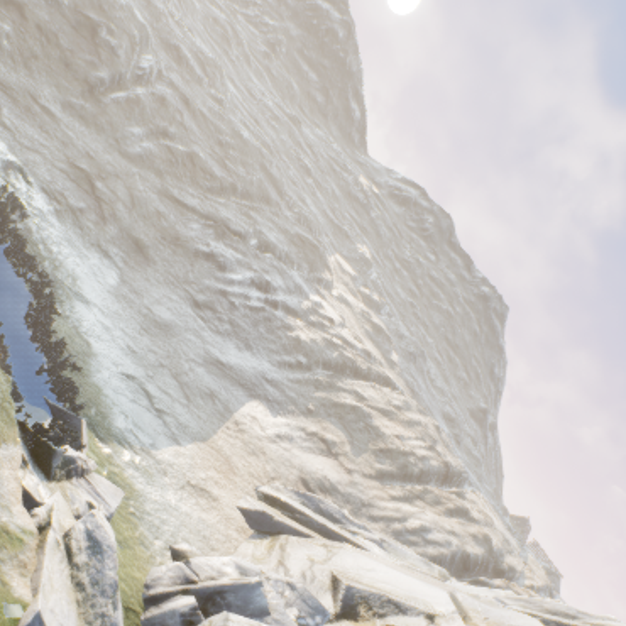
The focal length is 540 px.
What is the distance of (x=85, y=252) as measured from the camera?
23.3m

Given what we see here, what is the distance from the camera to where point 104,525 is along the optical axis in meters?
10.2

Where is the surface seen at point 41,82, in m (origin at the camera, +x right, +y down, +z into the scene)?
(-14.18, -11.74, 29.03)

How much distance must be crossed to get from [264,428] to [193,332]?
6.20 metres

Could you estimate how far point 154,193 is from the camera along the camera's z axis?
1314 inches

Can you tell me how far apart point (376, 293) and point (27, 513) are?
204 ft

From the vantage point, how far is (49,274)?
19.3 metres

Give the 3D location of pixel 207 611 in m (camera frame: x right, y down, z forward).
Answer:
(-2.45, 6.94, 11.55)

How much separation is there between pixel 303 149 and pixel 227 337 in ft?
173

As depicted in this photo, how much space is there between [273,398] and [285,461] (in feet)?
16.6

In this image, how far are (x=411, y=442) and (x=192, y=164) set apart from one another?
25458 millimetres

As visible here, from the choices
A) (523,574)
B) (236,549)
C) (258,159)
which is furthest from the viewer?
(258,159)

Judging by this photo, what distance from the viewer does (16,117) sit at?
24656 millimetres

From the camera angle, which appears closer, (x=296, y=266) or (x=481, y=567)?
(x=481, y=567)

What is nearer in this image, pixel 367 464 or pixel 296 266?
pixel 367 464

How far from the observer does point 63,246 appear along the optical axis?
21772 millimetres

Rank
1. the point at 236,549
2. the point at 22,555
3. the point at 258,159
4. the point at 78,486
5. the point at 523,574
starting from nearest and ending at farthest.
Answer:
the point at 22,555
the point at 78,486
the point at 236,549
the point at 523,574
the point at 258,159

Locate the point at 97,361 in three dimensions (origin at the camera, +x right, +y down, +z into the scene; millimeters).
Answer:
(-7456, 1723, 18059)

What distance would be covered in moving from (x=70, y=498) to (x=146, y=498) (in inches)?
148

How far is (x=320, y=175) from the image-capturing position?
255 feet

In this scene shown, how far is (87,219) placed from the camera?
25037 millimetres

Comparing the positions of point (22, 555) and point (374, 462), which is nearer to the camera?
point (22, 555)

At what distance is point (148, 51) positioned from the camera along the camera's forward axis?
42.0m
